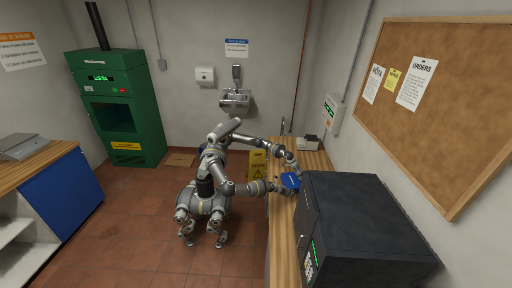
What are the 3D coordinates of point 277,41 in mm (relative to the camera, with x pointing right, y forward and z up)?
(273, 2507, 1303)

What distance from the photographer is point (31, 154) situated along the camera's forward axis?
1.784 meters

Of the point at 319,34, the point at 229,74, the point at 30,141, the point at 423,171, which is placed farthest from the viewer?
the point at 229,74

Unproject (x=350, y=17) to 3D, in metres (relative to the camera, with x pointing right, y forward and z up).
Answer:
(0.765, 1.596, 1.024)

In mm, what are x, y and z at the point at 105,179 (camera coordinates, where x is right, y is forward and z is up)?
(-2144, 2809, -506)

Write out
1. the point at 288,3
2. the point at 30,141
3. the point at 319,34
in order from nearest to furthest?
1. the point at 30,141
2. the point at 288,3
3. the point at 319,34

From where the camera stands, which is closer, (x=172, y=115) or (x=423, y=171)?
(x=423, y=171)

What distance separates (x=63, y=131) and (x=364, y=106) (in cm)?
334.1

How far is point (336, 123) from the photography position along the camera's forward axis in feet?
5.380

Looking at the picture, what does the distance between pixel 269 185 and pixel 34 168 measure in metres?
1.948

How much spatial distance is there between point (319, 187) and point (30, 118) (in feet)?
9.832

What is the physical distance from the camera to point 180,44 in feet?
8.440

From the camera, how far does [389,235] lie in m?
0.748

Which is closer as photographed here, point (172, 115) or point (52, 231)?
point (52, 231)

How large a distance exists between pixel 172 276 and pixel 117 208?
3.876 ft

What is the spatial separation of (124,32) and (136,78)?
638 mm

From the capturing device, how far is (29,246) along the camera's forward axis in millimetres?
1861

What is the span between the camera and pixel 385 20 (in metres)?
1.091

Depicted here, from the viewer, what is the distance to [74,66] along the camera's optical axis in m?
2.268

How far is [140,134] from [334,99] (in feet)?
8.122

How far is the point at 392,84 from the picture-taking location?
3.325 ft

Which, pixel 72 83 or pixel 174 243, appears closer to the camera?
pixel 174 243

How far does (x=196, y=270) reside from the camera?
185.0 centimetres
